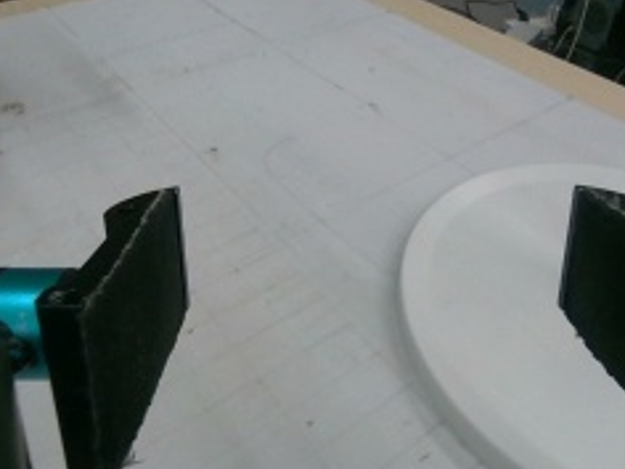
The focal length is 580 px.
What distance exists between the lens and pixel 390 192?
1.091 ft

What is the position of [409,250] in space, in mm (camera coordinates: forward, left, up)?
(279, -47, -7)

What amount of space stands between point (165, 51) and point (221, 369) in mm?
316

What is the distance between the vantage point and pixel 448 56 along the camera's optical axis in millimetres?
463

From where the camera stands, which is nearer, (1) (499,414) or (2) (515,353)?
(1) (499,414)

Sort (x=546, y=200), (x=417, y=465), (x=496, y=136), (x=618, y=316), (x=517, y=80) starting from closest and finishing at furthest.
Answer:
(x=618, y=316)
(x=417, y=465)
(x=546, y=200)
(x=496, y=136)
(x=517, y=80)

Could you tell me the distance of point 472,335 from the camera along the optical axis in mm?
243

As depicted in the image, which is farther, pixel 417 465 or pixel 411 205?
pixel 411 205

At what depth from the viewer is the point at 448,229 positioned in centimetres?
29.2

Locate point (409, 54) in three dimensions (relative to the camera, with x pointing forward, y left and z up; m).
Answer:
(0.465, -0.080, 0.148)

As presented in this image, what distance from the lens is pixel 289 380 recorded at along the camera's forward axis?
24.1cm

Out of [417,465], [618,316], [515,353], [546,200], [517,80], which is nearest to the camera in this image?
[618,316]

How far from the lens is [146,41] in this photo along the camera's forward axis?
0.482 metres

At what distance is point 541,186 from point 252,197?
6.36 inches

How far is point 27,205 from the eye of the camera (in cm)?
32.2

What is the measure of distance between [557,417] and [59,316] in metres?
0.200

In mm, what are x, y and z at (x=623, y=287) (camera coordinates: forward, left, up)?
(87, -47, -8)

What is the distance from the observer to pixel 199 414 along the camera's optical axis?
0.753ft

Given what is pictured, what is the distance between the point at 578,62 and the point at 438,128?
1437 mm

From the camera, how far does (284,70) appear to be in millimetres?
443

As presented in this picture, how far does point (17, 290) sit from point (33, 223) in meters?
0.264

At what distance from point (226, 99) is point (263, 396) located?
242mm

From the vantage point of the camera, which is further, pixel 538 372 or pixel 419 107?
pixel 419 107
